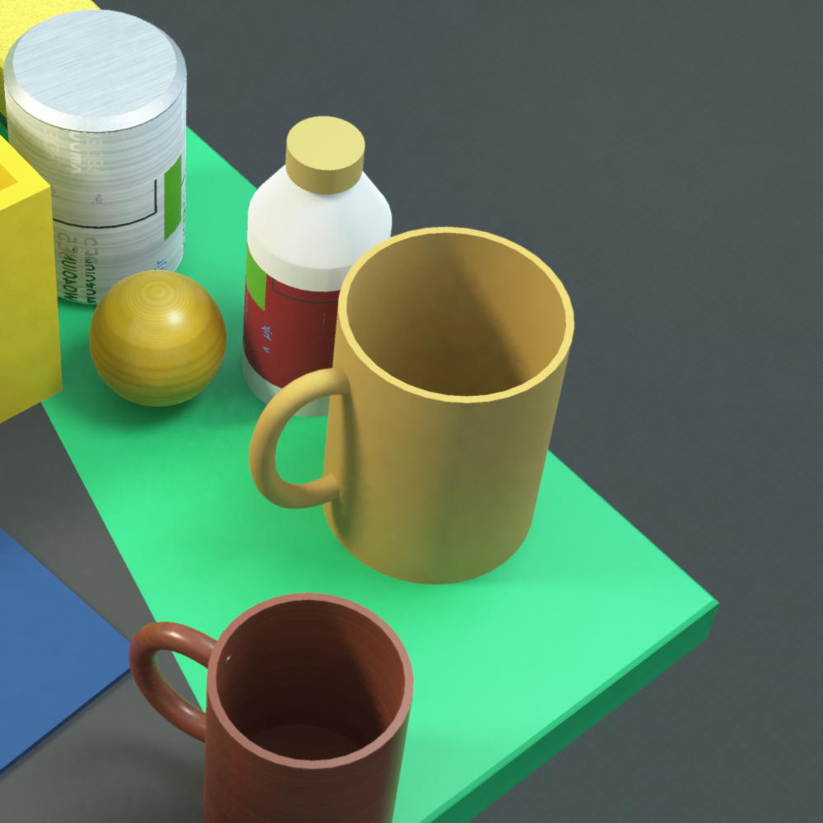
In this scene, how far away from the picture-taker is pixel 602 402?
1.840m

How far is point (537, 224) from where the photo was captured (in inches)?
77.68

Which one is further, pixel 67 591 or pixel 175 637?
pixel 67 591

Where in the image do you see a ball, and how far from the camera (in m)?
(157,338), 0.855 m

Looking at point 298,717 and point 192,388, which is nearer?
point 298,717

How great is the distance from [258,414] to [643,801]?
0.789m

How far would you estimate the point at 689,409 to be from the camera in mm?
1844

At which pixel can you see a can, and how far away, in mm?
(103,143), 852 mm

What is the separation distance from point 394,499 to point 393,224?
1162mm

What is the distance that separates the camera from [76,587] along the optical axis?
2.736 ft

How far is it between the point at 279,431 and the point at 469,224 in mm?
1192

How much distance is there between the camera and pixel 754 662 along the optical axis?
1681 mm

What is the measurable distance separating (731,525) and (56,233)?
0.981 m

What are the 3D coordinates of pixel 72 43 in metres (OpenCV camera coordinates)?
(-0.139, -0.151, 0.873)

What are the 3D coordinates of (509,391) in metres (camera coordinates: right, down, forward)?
(0.035, -0.007, 0.769)

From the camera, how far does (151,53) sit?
0.873m

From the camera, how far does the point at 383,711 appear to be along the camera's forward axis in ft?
2.494

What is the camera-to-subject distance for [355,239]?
32.71 inches

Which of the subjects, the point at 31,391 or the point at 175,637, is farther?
the point at 31,391
